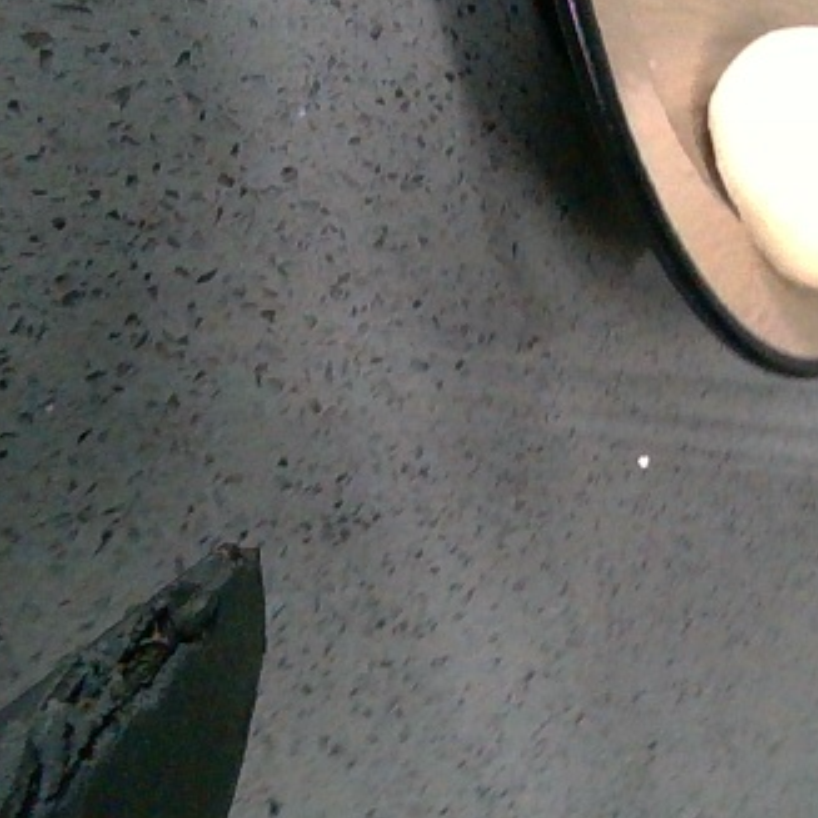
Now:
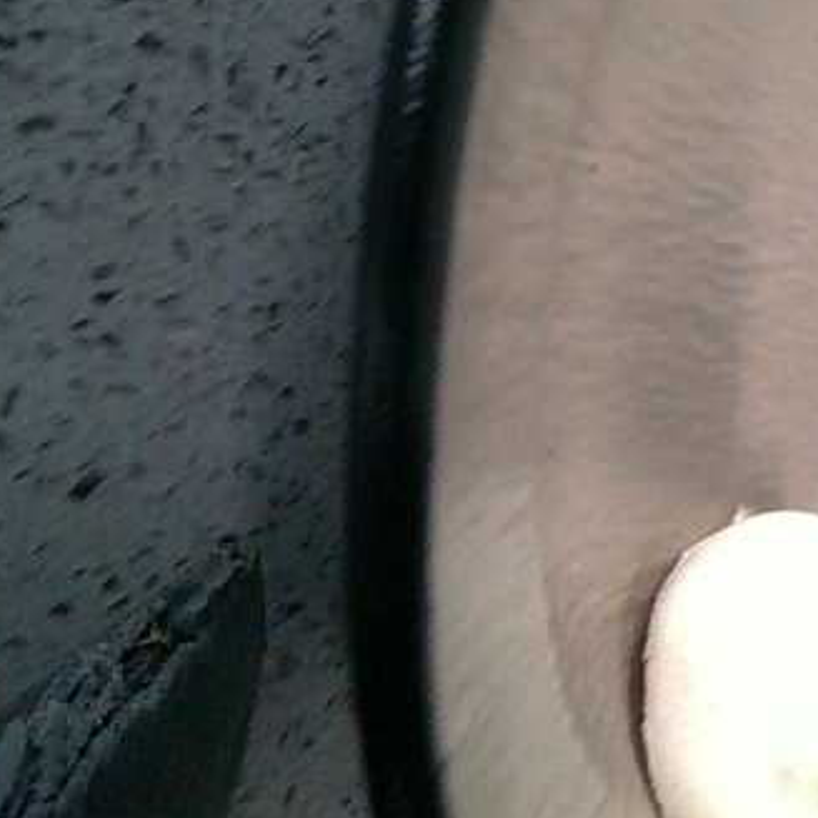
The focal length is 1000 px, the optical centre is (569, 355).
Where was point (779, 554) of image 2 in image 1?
[782, 43]
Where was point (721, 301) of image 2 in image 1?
out of view
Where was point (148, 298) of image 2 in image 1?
out of view
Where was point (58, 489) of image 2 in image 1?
[364, 30]
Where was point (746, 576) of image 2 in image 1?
[763, 60]
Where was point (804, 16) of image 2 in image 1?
out of view
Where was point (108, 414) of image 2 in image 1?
out of view
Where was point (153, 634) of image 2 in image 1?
on the gripper
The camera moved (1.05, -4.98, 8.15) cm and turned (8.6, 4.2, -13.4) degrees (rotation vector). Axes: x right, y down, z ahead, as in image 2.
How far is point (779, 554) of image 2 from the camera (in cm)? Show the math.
Same point in image 1: (782, 43)
Lens distortion: small
Without the rotation = (782, 43) rotated by (-8.6, -4.2, 13.4) degrees = (748, 250)
Shift in y = 250 - 554 = -304 px
Pixels from centre = 250 - 355 = -105 px
Depth = (focal length * move down - pixels from centre * move ahead) / shift = (1000 * (-4.98) - (-105) * 8.15) / (-304) = (-4980 - (-855.75)) / (-304) = -4124.25 / (-304) = 13.6 cm
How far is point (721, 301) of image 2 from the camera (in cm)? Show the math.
Same point in image 1: out of view, so can't triangulate
Depth by eye: about 15.8 cm
